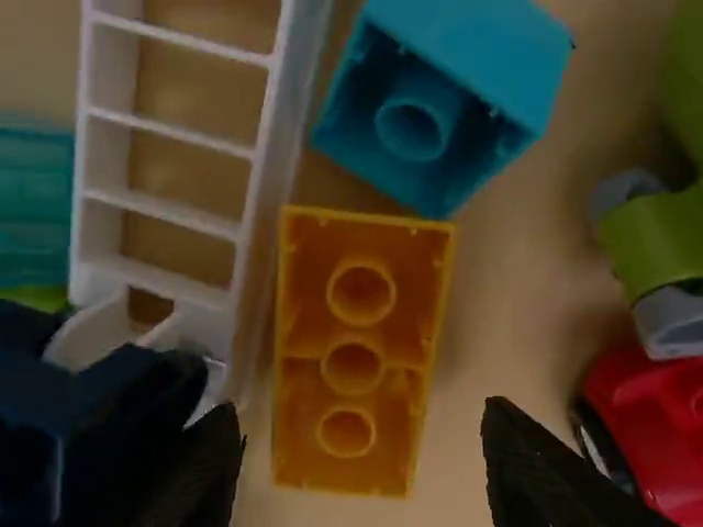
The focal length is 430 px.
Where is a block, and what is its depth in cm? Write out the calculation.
Position in the image: (365, 277)
Edges: (276, 345), (434, 361)
Size in pixels = √((434 − 276)² + (361 − 345)²) = 159 px
True size ≈ 3.2 cm
Distance from the camera = focal length × true size / size in pixels = 430 × 3.2 / 159 = 8.7 cm
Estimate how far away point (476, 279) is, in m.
0.11
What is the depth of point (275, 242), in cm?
10.3
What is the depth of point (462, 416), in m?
0.12
